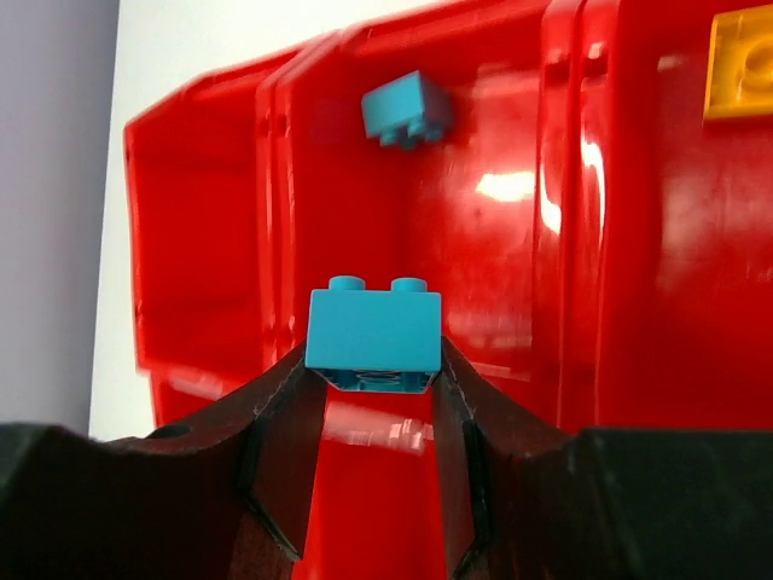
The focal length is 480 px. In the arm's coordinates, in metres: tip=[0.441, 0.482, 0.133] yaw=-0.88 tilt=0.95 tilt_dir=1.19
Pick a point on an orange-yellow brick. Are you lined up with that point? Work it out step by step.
Orange-yellow brick: pixel (739, 65)
Going straight down, the gripper lands at: (495, 313)
Offset right in the picture ≈ 0.090 m
Offset up in the picture ≈ 0.090 m
Picture right, in the arm's axes = (cos(yaw), sin(yaw)) = (cos(-0.88), sin(-0.88)) = (0.637, -0.771)
Picture up, in the arm's axes = (-sin(yaw), cos(yaw)) = (0.771, 0.637)
Move = offset right × picture right + offset up × picture up = 0.090 × (0.637, -0.771) + 0.090 × (0.771, 0.637) = (0.127, -0.012) m
Goal = tip + move = (0.441, 0.482) + (0.127, -0.012) = (0.568, 0.470) m
Length of the move = √(0.127² + (-0.012)²) = 0.128 m
Lined up (within 0.02 m)? 0.128 ≥ 0.02, so no
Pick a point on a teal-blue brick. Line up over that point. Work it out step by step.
Teal-blue brick: pixel (372, 330)
Going straight down, the gripper lands at: (495, 313)
Offset right in the picture ≈ 0.020 m (measured in the arm's xy plane; from this camera angle, the point appears left of the landing spot)
Offset up in the picture ≈ 0.010 m (measured in the arm's xy plane; from this camera angle, the point appears below the landing spot)
Picture right, in the arm's axes = (cos(yaw), sin(yaw)) = (cos(-0.88), sin(-0.88)) = (0.637, -0.771)
Picture up, in the arm's axes = (-sin(yaw), cos(yaw)) = (0.771, 0.637)
Move = offset right × picture right + offset up × picture up = 0.020 × (0.637, -0.771) + 0.010 × (0.771, 0.637) = (0.020, -0.009) m
Goal = tip + move = (0.441, 0.482) + (0.020, -0.009) = (0.461, 0.473) m
Length of the move = √(0.020² + (-0.009)²) = 0.022 m
Already lined up (within 0.02 m)? 0.022 ≥ 0.02, so no
